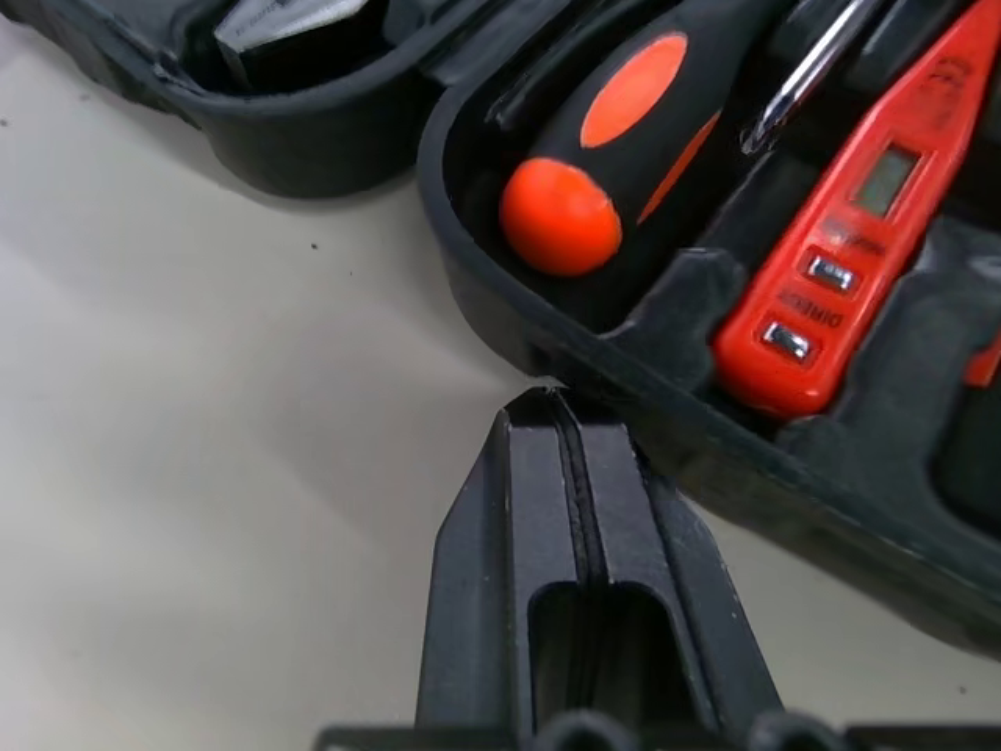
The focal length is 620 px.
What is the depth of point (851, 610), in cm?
9.4
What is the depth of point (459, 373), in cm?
11.2
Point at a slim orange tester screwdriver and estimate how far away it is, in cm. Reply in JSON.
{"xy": [787, 344], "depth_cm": 9.1}
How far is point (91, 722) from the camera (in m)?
0.093
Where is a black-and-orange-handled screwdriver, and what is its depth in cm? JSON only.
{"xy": [627, 133], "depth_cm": 10.5}
